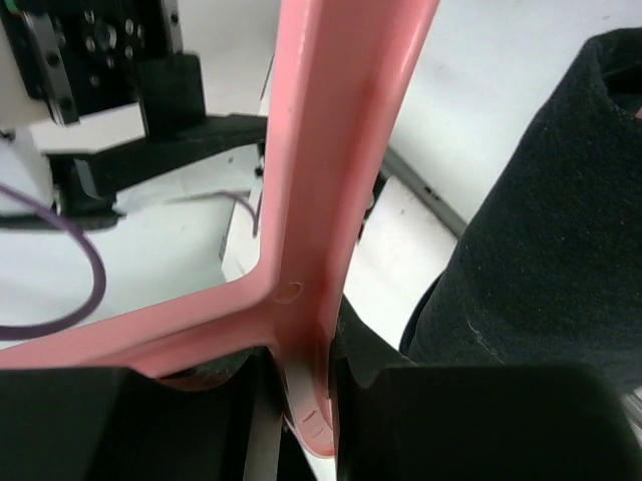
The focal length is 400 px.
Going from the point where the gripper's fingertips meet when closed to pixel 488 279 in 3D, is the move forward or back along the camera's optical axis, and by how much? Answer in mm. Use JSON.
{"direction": "forward", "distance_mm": 34}

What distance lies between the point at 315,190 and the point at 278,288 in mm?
21

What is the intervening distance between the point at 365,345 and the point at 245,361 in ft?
0.088

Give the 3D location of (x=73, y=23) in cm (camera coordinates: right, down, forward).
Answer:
(-12.1, -10.7, 19.1)

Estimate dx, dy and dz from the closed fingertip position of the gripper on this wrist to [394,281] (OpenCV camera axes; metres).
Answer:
(0.104, 0.032, 0.395)

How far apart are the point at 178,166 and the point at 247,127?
0.046 metres

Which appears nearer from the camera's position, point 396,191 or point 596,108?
point 596,108

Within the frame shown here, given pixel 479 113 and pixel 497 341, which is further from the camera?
pixel 479 113

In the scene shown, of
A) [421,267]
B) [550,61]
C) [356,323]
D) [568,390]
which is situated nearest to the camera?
[568,390]

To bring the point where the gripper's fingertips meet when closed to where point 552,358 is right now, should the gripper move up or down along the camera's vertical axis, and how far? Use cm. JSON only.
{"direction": "down", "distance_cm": 3.4}

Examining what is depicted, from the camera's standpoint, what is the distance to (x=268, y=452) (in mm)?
82

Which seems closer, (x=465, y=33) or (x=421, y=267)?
(x=465, y=33)

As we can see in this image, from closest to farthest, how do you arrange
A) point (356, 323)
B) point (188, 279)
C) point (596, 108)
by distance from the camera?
point (356, 323) < point (596, 108) < point (188, 279)

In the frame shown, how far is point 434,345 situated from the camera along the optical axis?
21.5 cm

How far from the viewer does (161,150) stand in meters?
0.216

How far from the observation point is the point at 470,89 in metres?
0.417

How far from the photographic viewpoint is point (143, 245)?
3.030 feet

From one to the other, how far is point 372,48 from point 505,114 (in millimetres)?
374

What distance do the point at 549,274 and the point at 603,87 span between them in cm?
7.5

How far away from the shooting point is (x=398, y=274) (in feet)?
1.763

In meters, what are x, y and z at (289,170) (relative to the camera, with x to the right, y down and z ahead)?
(-0.006, -0.013, 0.072)

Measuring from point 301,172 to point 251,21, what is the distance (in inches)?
28.95

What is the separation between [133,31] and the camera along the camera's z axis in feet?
0.710

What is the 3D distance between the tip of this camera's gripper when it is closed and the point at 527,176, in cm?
10.4

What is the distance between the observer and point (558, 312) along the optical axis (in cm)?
17.2

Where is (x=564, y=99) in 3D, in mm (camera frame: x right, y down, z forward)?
(94, -56, 153)

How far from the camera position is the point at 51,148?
0.627m
